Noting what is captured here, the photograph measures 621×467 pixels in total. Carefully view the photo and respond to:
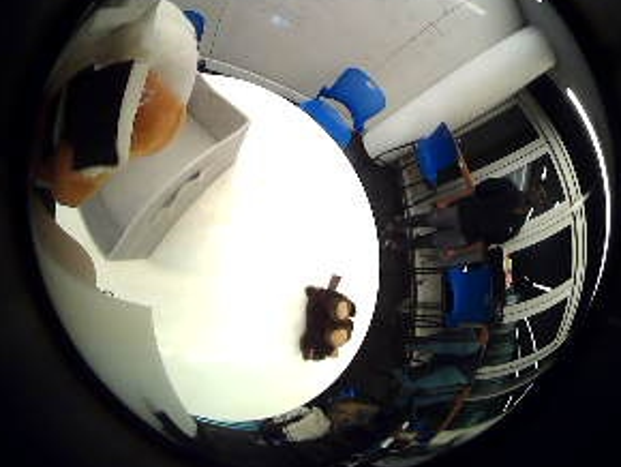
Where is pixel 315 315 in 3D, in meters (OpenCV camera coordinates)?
(0.011, 0.202, 0.388)

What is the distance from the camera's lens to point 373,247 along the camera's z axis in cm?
60.0

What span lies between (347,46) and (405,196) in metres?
2.278

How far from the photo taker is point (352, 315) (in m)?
0.436

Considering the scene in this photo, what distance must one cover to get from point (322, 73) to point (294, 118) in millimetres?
1320

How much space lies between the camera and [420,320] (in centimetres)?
162.1

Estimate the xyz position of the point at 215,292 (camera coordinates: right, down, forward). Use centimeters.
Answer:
(-20.4, 13.9, 32.7)

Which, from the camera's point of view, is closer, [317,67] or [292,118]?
[292,118]

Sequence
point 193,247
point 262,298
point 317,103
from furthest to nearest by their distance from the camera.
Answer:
point 317,103 → point 262,298 → point 193,247

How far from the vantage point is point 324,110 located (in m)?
1.050

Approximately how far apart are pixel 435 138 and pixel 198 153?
170.9 cm

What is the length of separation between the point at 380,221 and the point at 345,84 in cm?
157.3

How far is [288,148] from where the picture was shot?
0.465 m

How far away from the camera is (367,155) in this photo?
209.1 centimetres

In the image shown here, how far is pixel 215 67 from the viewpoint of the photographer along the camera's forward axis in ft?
3.115

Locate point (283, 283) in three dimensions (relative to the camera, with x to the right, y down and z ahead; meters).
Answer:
(-0.066, 0.127, 0.409)

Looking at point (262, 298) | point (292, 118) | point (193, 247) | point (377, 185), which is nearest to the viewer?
point (193, 247)

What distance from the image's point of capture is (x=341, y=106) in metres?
1.536

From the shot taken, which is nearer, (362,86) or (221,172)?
(221,172)

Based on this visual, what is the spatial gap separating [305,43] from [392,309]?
3.017 metres

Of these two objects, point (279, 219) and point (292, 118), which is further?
point (292, 118)

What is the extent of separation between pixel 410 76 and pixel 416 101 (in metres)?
0.296

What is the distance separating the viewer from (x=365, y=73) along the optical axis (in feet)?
2.634
